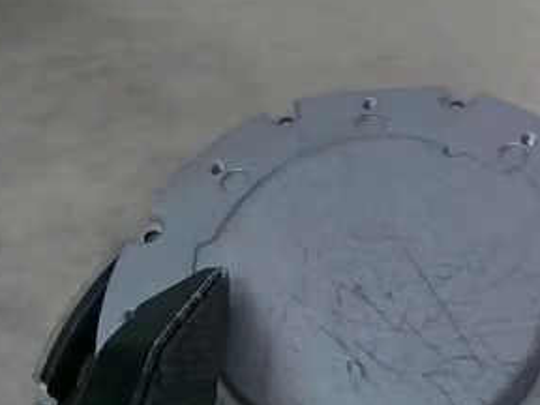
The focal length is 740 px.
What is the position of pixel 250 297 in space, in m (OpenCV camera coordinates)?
(-0.002, 0.013, 0.104)

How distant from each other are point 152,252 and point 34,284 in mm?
50

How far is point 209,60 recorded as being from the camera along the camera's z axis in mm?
189

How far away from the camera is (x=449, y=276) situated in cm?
9.7

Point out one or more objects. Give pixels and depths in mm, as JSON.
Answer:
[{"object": "lid", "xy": [404, 330], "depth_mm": 94}]

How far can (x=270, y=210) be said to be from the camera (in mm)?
110

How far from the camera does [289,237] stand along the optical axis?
10.7 centimetres

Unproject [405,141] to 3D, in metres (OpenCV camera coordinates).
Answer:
(0.021, -0.009, 0.112)

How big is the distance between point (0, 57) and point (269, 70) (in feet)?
0.23

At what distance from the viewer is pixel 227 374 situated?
0.10 metres

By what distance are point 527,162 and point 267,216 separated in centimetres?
4.0

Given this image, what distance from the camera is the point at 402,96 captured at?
12.2 centimetres

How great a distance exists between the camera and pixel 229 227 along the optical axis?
11.1 cm

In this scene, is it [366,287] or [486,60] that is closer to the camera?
[366,287]

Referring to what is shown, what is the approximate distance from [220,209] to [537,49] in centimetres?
10.4

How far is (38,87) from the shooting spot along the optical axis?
191 millimetres

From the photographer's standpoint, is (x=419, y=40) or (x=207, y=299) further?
(x=419, y=40)
